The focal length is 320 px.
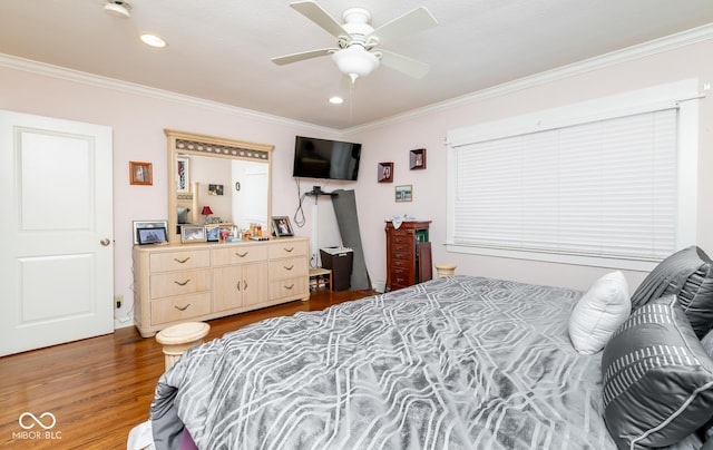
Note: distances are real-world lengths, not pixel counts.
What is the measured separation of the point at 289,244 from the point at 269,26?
2492 millimetres

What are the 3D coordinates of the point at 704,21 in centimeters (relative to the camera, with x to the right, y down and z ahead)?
(244, -142, 221)

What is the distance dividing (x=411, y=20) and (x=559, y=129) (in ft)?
6.90

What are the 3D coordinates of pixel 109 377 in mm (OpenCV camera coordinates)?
(-1775, 1094, 2270)

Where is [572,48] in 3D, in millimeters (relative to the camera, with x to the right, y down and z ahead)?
(1735, -1421, 2539)

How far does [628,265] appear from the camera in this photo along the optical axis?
2.64 metres

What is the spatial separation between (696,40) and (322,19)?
2.78 meters

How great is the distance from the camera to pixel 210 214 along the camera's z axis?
372 cm

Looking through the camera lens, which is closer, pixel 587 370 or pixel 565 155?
pixel 587 370

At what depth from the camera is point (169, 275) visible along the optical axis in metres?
3.12

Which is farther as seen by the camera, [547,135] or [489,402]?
[547,135]

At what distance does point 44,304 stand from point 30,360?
1.59ft

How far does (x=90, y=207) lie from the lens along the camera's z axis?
300cm

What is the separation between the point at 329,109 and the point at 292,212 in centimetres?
154

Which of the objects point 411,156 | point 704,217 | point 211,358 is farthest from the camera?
point 411,156

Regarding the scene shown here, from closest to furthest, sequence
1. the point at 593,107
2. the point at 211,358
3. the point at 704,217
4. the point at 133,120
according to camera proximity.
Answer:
the point at 211,358
the point at 704,217
the point at 593,107
the point at 133,120

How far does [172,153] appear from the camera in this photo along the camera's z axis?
348cm

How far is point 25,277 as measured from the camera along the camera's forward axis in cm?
272

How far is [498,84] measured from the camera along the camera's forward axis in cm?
325

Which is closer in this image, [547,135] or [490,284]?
[490,284]

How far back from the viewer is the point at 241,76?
3033 mm

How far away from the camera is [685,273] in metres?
1.25

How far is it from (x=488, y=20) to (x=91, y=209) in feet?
12.3
